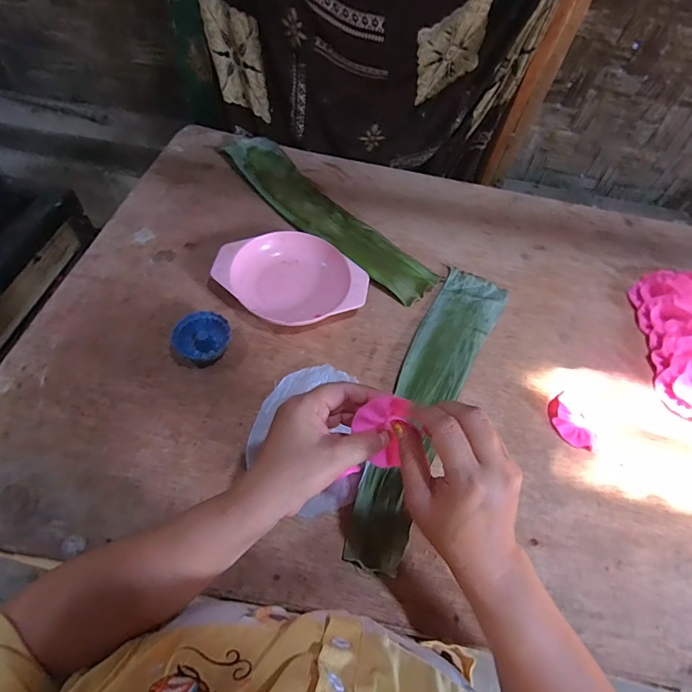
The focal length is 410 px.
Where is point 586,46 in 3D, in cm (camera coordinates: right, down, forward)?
(37.7, -47.1, 64.2)

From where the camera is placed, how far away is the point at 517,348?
523 mm

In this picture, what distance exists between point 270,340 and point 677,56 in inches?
29.98

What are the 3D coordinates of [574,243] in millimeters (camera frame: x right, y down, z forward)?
(354, -158, 632)

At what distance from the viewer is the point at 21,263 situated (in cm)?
61.5

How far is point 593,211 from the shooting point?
0.673 m

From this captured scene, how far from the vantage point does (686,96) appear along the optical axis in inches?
26.57

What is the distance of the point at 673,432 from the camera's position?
46.9 cm

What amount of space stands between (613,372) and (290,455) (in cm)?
44.0

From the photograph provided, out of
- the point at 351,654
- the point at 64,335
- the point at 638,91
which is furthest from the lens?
the point at 638,91

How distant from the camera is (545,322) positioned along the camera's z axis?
0.549 m

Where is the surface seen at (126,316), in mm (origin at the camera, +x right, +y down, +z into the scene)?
(-262, -35, 488)

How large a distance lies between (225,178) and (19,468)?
0.467 metres

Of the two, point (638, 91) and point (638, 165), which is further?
point (638, 165)

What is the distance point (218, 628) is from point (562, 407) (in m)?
0.408

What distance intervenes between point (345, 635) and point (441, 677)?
6.6cm

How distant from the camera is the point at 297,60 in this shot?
0.593m

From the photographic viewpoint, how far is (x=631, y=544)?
40.7 centimetres

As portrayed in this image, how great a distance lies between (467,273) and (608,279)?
0.687 feet

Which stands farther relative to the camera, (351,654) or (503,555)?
(503,555)

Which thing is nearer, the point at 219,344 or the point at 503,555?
the point at 503,555

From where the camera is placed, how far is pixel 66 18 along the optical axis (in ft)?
2.403

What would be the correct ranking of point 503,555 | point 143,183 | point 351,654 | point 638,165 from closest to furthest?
point 351,654 → point 503,555 → point 143,183 → point 638,165
